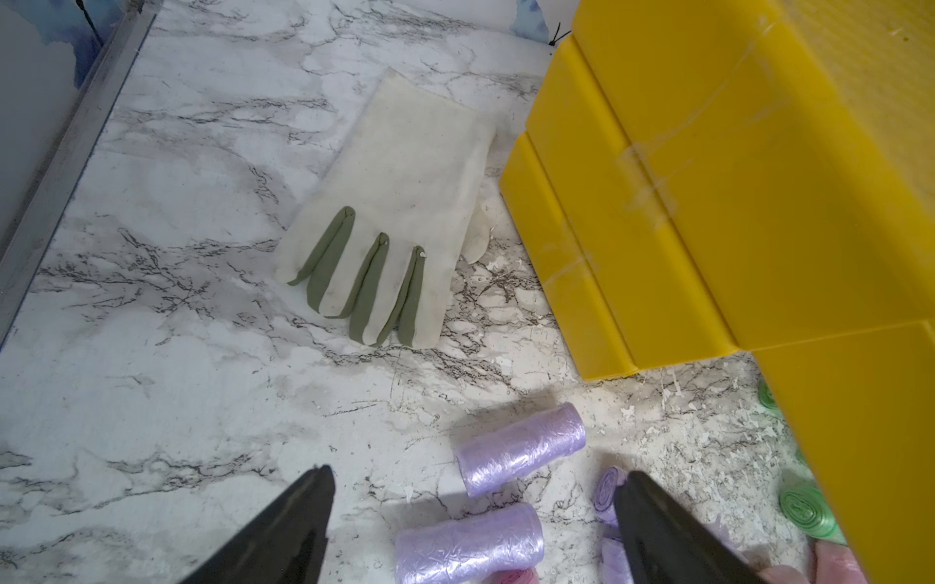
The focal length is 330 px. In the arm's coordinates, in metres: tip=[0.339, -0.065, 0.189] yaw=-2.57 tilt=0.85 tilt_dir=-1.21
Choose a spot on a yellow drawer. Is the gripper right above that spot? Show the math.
Yellow drawer: at (657, 297)
Spot straight below the gripper: (420, 449)
Error right in the picture ≈ 0.124 m
Error up in the picture ≈ 0.082 m
Picture right, in the arm's axes = (cos(yaw), sin(yaw)) = (cos(-2.57), sin(-2.57)) = (-0.841, -0.541)
Picture up, in the arm's axes = (-sin(yaw), cos(yaw)) = (0.541, -0.841)
Move = error right · picture right + error up · picture up = 0.124 · (-0.841, -0.541) + 0.082 · (0.541, -0.841) = (-0.060, -0.136) m
Goal = tip + move = (0.339, -0.065) + (-0.060, -0.136) = (0.279, -0.201) m
Distance to move = √((-0.060)² + (-0.136)²) = 0.149 m
Lined up (within 0.02 m)? 0.149 ≥ 0.02, so no
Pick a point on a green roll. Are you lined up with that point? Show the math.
Green roll: at (803, 503)
Spot straight below the gripper: (420, 449)
Error right in the picture ≈ 0.341 m
Error up in the picture ≈ -0.045 m
Picture right, in the arm's axes = (cos(yaw), sin(yaw)) = (cos(-2.57), sin(-2.57)) = (-0.841, -0.541)
Picture up, in the arm's axes = (-sin(yaw), cos(yaw)) = (0.541, -0.841)
Move = error right · picture right + error up · picture up = 0.341 · (-0.841, -0.541) + (-0.045) · (0.541, -0.841) = (-0.311, -0.147) m
Goal = tip + move = (0.339, -0.065) + (-0.311, -0.147) = (0.028, -0.212) m
Distance to move = √((-0.311)² + (-0.147)²) = 0.344 m
Lined up (within 0.02 m)? 0.344 ≥ 0.02, so no
